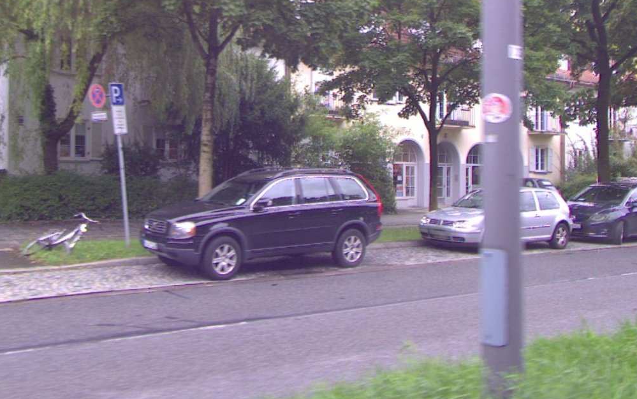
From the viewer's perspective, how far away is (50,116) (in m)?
18.4

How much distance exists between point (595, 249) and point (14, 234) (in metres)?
12.9

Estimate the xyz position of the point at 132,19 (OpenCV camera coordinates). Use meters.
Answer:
(-4.60, -4.28, 14.94)

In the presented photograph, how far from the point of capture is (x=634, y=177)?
36.6m

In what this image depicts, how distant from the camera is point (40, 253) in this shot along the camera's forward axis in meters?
10.8

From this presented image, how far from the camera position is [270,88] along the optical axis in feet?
70.4

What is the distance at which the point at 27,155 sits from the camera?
17295 millimetres

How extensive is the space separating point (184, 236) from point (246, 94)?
11.2 meters

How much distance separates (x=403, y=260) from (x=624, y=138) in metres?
37.2

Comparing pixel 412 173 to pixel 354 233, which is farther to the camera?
pixel 412 173

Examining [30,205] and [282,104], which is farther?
[282,104]

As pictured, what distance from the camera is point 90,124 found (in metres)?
22.0

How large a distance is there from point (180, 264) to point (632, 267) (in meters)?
7.76

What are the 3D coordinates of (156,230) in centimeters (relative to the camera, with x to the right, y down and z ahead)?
(-272, 50, 1029)

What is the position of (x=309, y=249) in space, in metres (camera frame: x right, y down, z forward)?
(-0.22, 1.01, 13.57)

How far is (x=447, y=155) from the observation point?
34505 millimetres

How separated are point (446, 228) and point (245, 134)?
909 centimetres

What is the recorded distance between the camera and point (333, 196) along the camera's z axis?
39.0 feet

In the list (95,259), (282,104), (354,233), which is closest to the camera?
(95,259)

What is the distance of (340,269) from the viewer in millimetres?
11062

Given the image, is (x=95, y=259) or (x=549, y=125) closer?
(x=95, y=259)

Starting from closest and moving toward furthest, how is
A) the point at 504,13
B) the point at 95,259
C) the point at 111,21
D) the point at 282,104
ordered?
1. the point at 504,13
2. the point at 95,259
3. the point at 111,21
4. the point at 282,104

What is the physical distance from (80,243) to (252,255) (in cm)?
333
